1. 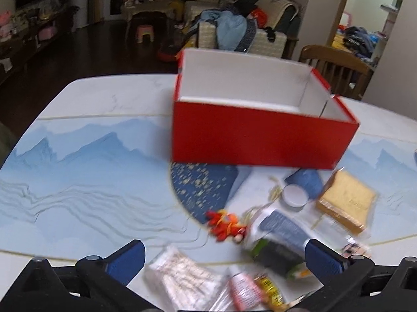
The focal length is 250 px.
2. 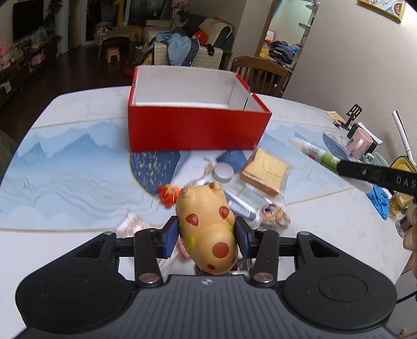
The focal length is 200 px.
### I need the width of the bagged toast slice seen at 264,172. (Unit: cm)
8.8cm

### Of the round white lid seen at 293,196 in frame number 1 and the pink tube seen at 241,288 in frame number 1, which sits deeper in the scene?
the round white lid

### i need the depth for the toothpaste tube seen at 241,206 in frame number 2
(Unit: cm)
26.7cm

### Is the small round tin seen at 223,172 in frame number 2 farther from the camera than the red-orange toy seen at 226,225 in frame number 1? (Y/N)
Y

